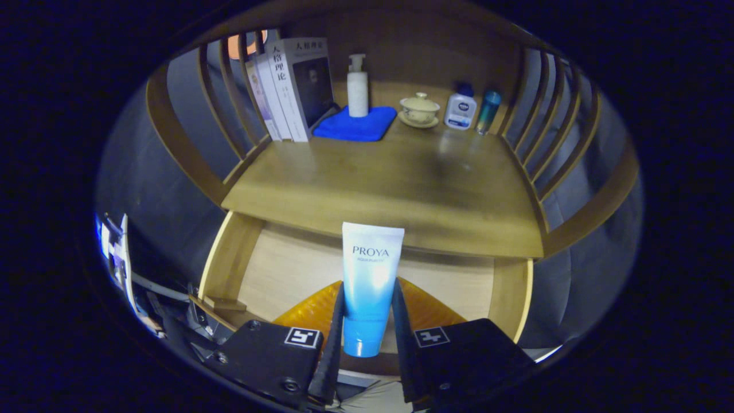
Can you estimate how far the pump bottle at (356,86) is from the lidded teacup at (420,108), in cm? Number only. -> 14.0
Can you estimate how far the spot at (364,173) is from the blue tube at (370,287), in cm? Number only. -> 19.6
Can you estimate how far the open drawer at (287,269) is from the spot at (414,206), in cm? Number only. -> 25.8
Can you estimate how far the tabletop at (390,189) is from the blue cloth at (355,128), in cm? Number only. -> 17.4
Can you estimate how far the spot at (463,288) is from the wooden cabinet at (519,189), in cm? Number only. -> 22.3
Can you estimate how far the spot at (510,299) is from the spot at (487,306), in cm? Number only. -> 5.8
